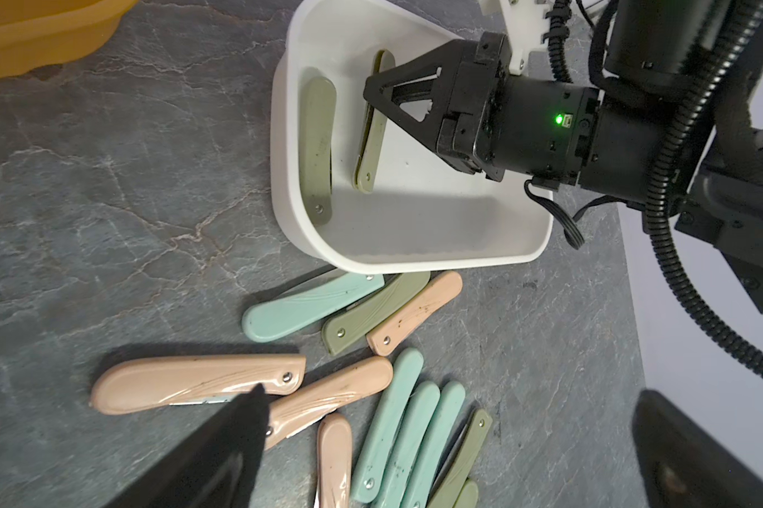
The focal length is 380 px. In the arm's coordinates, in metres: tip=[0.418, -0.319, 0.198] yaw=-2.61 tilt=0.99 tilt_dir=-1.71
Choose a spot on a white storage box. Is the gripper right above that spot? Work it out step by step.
White storage box: at (439, 217)
Spot straight below the gripper: (237, 353)
Gap right in the image: about 0.159 m
Gap up in the image: about 0.095 m
Image right, in the arm's axes = (cos(yaw), sin(yaw)) = (cos(-2.61), sin(-2.61)) = (-0.862, -0.507)
Image up, in the arm's axes = (-sin(yaw), cos(yaw)) = (0.507, -0.862)
Move = gap right * image right + gap up * image up = 0.159 * (-0.862, -0.507) + 0.095 * (0.507, -0.862) = (-0.089, -0.163) m
New position = tip + move = (0.418, -0.319) + (-0.089, -0.163) = (0.329, -0.482) m
Distance to move = sqrt((-0.089)^2 + (-0.163)^2) = 0.186 m
Lined up (within 0.02 m)? 0.186 >= 0.02, so no
